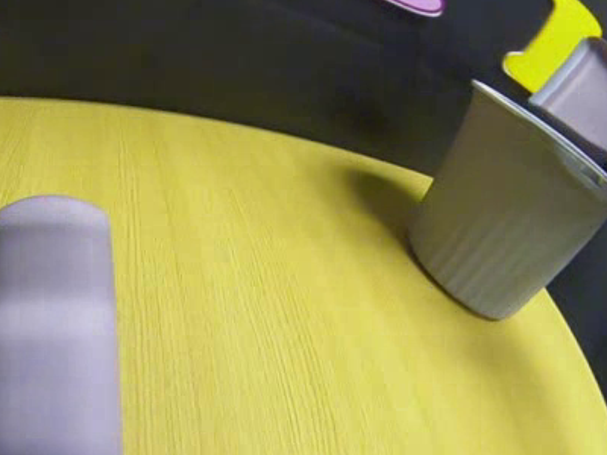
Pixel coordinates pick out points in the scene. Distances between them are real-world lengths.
| direct distance the spot at pixel <251, 97>–the spot at pixel <234, 337> | 42.9 cm |
| deeper of the spot at pixel <325, 52> and the spot at pixel <8, 348> | the spot at pixel <325, 52> |
| the spot at pixel <235, 395> depth value | 31.1 cm |
| far object the spot at pixel <59, 105> vs the spot at pixel <234, 337> | the spot at pixel <59, 105> |
